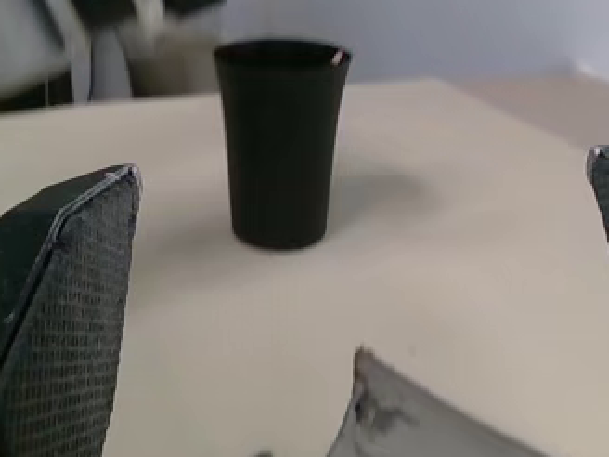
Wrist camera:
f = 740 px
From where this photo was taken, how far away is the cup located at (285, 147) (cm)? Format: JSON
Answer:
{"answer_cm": 40.2}
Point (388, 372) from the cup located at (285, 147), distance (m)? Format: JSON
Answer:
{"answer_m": 0.166}
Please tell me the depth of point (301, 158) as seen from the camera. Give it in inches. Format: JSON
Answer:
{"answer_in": 16.1}
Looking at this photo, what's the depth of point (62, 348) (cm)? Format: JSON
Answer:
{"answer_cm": 7.2}
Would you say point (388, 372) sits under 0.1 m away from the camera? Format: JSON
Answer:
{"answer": false}
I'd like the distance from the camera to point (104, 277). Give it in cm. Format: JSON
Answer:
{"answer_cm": 8.5}
